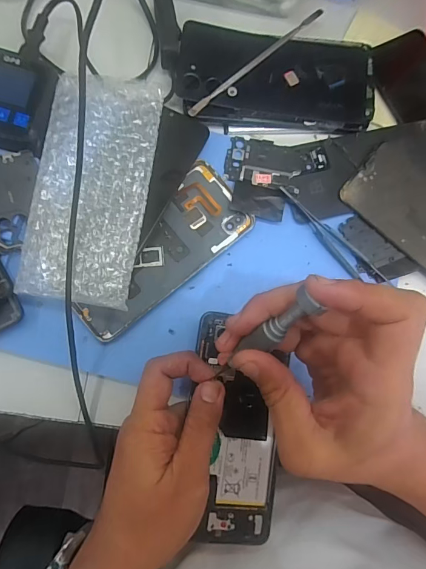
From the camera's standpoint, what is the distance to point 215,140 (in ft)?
1.10

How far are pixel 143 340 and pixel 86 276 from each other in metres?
0.07

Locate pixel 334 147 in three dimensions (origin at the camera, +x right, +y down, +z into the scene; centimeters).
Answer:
(10.7, -12.1, 34.0)

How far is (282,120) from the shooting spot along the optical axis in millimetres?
341

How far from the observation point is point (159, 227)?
0.32 metres

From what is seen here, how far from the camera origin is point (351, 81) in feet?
1.12

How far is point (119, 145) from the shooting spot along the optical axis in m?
0.29

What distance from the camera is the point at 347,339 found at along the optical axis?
0.20 m

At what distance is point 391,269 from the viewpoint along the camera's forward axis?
1.079 feet

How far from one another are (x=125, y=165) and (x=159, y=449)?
0.661ft

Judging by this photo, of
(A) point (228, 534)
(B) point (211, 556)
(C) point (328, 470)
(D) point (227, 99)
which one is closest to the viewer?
(C) point (328, 470)

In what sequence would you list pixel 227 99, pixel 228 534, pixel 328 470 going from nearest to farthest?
pixel 328 470, pixel 228 534, pixel 227 99

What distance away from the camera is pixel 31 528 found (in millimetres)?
390

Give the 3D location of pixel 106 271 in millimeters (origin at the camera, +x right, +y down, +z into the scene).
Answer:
(-76, -9, 276)

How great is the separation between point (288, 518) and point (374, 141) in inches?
13.21

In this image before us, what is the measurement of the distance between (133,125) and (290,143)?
136mm

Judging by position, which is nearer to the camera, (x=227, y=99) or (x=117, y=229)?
(x=117, y=229)

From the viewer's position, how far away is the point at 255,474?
0.913ft

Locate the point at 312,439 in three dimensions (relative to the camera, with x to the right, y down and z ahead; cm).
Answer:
(5.3, 8.3, 20.3)

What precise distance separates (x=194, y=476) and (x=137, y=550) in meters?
0.05

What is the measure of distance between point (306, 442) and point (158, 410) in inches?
3.82

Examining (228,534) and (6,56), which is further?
(6,56)
